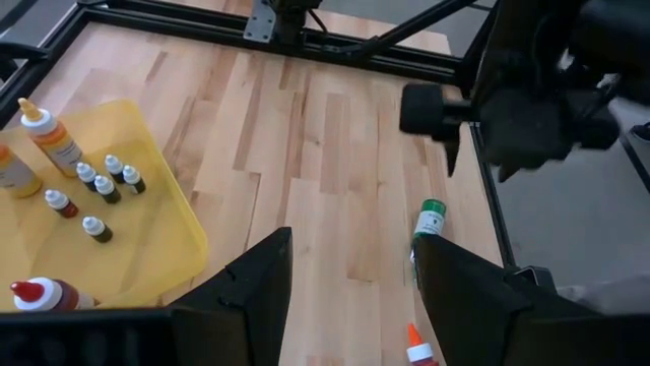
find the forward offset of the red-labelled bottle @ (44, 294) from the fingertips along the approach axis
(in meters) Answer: I'd say 0.128 meters.
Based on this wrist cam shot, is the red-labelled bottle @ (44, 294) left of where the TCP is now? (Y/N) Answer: Y.
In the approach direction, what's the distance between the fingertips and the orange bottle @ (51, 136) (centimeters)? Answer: Close to 27.1 centimeters.
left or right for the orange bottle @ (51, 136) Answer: Left for the orange bottle @ (51, 136).
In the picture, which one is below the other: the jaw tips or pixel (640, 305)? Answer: Pixel (640, 305) appears below the jaw tips in the picture.
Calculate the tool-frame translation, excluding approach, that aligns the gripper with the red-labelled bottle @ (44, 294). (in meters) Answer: It's 0.249 meters left and 0.123 meters down.
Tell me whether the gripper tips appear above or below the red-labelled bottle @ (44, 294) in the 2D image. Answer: In the 2D image, the gripper tips are above the red-labelled bottle @ (44, 294).
